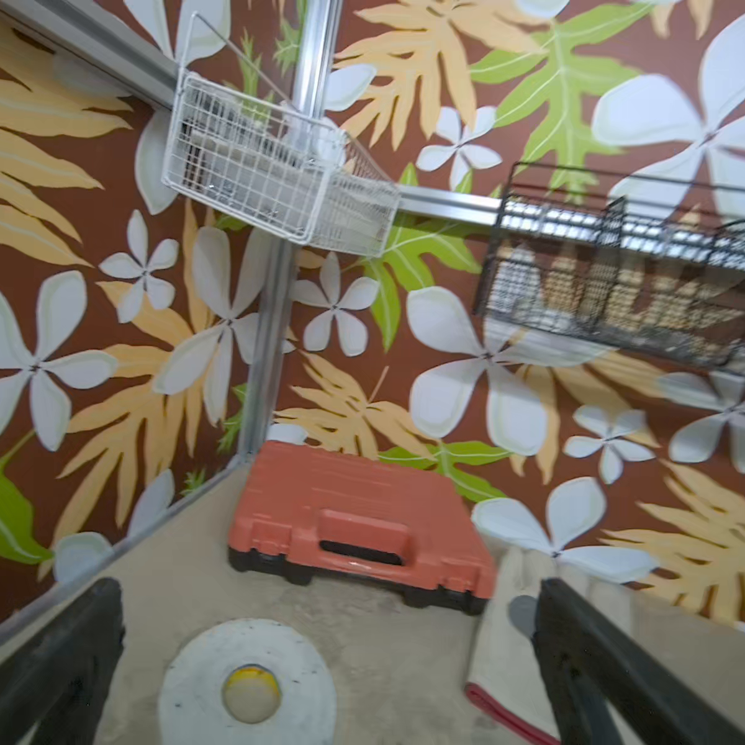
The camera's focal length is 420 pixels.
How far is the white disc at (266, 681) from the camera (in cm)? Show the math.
Actual size ≈ 12.0 cm
Edge pixels: (164, 681), (332, 681)
Size in pixels = 332 - 164 = 168 px
Distance from the camera = focal length · actual size / size in pixels = 420 · 12.0 / 168 = 30.0 cm
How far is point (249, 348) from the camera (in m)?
0.64
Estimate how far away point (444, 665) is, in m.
0.36
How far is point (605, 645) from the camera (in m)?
0.07
